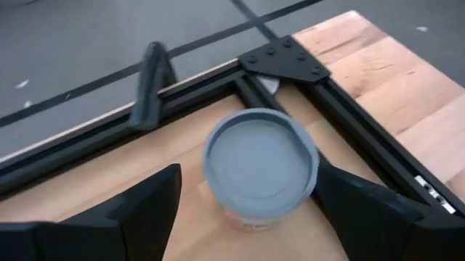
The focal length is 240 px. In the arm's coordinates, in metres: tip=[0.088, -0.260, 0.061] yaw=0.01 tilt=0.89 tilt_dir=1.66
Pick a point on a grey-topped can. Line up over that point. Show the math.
Grey-topped can: at (259, 166)
Spot straight below the gripper: (254, 190)
Gap right in the picture ≈ 0.004 m
Gap up in the picture ≈ 0.014 m
Picture right, in the arm's axes = (cos(yaw), sin(yaw)) = (cos(0.01), sin(0.01)) = (1.000, 0.010)
Picture up, in the arm's axes = (-sin(yaw), cos(yaw)) = (-0.010, 1.000)
Move = gap right · picture right + gap up · picture up = 0.004 · (1.000, 0.010) + 0.014 · (-0.010, 1.000) = (0.004, 0.014) m
Goal = tip + move = (0.088, -0.260) + (0.004, 0.014) = (0.092, -0.246) m
Length of the move = √(0.004² + 0.014²) = 0.015 m
Lined up before moving (within 0.02 m)? 0.015 < 0.02, so yes
